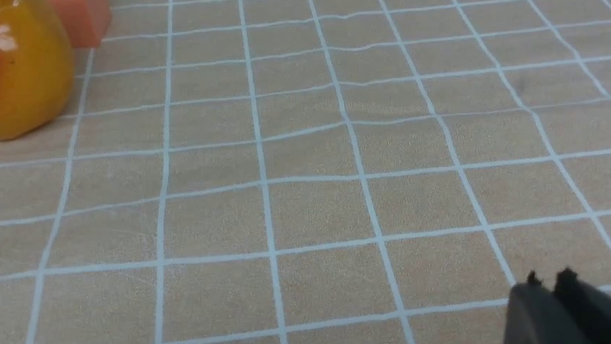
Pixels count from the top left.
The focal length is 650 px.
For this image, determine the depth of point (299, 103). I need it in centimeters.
Approximately 36.3 cm.
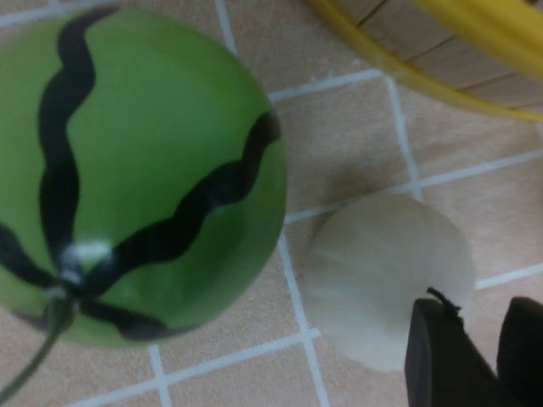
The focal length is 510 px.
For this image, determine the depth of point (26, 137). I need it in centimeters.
Approximately 8.6 cm.
